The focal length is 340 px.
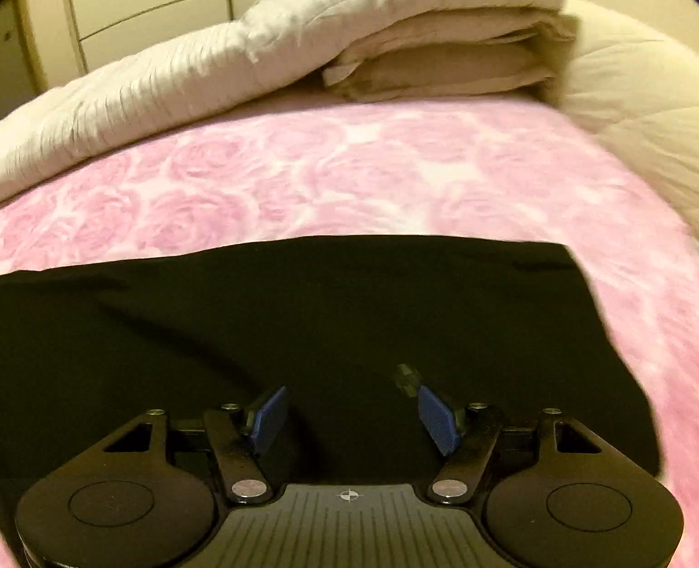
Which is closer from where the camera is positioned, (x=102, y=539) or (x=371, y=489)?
(x=102, y=539)

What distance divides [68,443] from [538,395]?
0.247m

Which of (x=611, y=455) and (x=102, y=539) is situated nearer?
(x=102, y=539)

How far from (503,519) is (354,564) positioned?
0.026m

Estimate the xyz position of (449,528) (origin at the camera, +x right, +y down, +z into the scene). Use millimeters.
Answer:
(17, 40, 44)

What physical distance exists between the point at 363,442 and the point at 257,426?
0.067 metres

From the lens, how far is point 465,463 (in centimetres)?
6.4

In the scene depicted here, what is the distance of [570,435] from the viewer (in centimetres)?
7.0

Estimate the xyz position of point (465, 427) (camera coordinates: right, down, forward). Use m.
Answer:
(0.033, 0.039, 0.086)

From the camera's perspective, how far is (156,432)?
7.1 centimetres

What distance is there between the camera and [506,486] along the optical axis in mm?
52

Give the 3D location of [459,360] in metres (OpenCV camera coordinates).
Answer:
(0.055, 0.038, 0.163)

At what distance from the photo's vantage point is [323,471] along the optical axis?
13.0cm

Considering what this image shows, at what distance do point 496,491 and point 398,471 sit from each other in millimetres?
91

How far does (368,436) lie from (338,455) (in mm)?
16

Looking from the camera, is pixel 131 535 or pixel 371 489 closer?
pixel 131 535

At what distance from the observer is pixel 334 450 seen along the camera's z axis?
5.36 inches

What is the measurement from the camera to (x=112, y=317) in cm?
17.1

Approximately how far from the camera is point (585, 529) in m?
0.036

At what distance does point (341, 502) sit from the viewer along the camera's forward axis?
0.170 ft

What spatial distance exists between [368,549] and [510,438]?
0.055 metres
